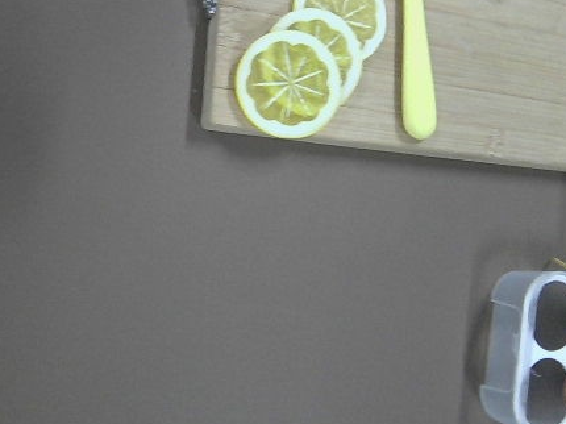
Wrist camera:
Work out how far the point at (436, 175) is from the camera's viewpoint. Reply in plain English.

Approximately 38.9 centimeters.

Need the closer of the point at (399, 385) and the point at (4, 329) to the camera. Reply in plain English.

The point at (4, 329) is nearer the lens.

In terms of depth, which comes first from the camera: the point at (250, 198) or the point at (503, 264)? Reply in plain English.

Pretty sure it's the point at (250, 198).

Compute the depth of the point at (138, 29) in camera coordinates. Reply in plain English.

The camera is 31.6 centimeters from the point at (138, 29).

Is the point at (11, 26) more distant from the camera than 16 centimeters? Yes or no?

yes

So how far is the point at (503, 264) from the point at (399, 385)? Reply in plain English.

~10.6 centimeters

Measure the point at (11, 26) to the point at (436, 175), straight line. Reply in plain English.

Somewhere around 25.9 centimeters.

